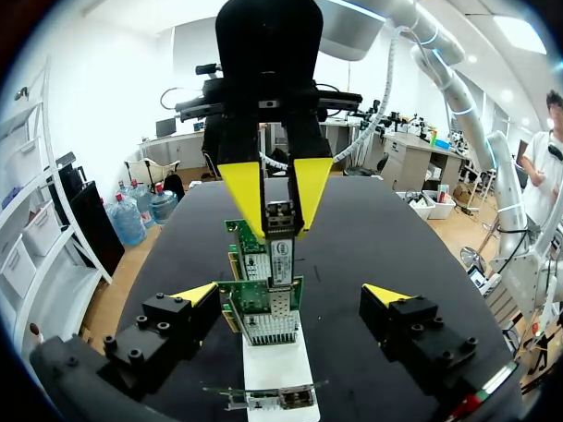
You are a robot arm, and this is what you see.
Measured from the camera, the module at (280, 232) is 103 mm away.
Of the spot at pixel (346, 341) and the spot at pixel (352, 80), nearest the camera position is the spot at pixel (346, 341).
From where the picture was taken, the spot at pixel (308, 314) is about 250 mm away.
Along the camera's viewing axis, the spot at pixel (169, 122) is 2084 mm out.
Of the spot at pixel (197, 247) and the spot at pixel (264, 236), the one farther from the camera is the spot at pixel (197, 247).
The spot at pixel (222, 150) appears at a camera distance of 123 mm.
Going straight from the module at (280, 232) to the spot at pixel (352, 80) covers 3126 mm.
A string stretched from the spot at pixel (308, 314) to the spot at pixel (197, 247) would measure 256 mm.
